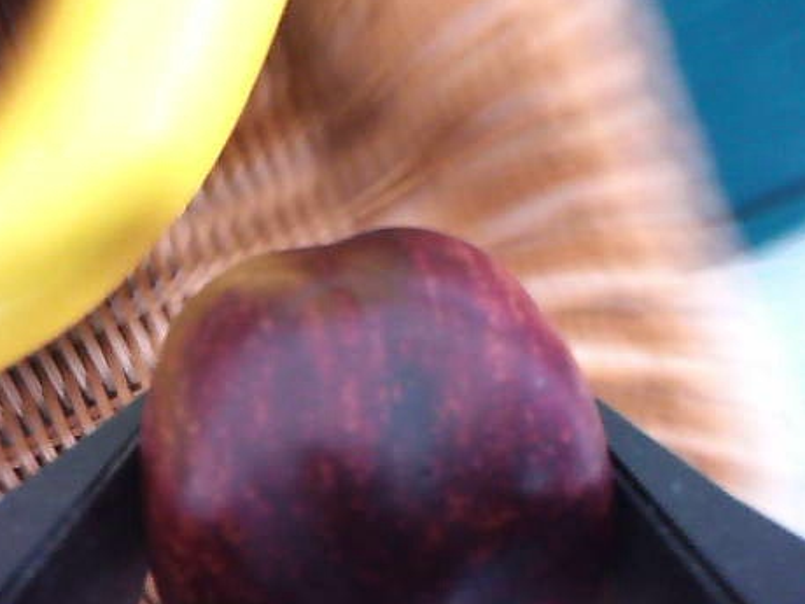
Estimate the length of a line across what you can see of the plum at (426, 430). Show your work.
Actual size ~ 5.4 cm
Opposite edges: (142, 430), (602, 430)
Size in pixels = 602 - 142 = 460 px
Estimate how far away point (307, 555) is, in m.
0.081
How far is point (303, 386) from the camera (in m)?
0.086
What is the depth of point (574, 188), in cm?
16.4
